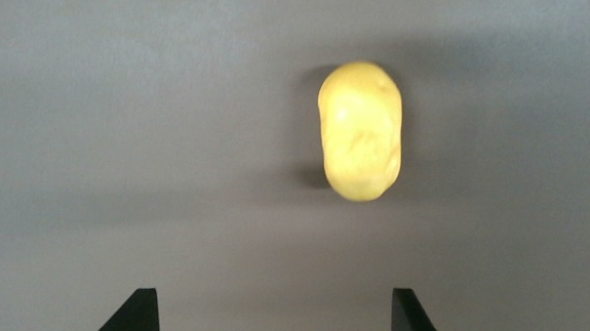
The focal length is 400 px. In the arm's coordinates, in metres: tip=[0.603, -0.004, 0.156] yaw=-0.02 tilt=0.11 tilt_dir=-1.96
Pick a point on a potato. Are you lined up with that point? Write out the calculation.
Potato: pixel (358, 130)
Spot straight below the gripper: (295, 206)
Error right in the image ≈ 0.043 m
Error up in the image ≈ 0.066 m
Image right, in the arm's axes = (cos(yaw), sin(yaw)) = (cos(-0.02), sin(-0.02)) = (1.000, -0.020)
Image up, in the arm's axes = (-sin(yaw), cos(yaw)) = (0.020, 1.000)
Move = error right × image right + error up × image up = 0.043 × (1.000, -0.020) + 0.066 × (0.020, 1.000) = (0.044, 0.065) m
Target = tip + move = (0.603, -0.004) + (0.044, 0.065) = (0.647, 0.061) m
Distance to move = √(0.044² + 0.065²) = 0.078 m
Lined up (within 0.02 m)? 0.078 ≥ 0.02, so no
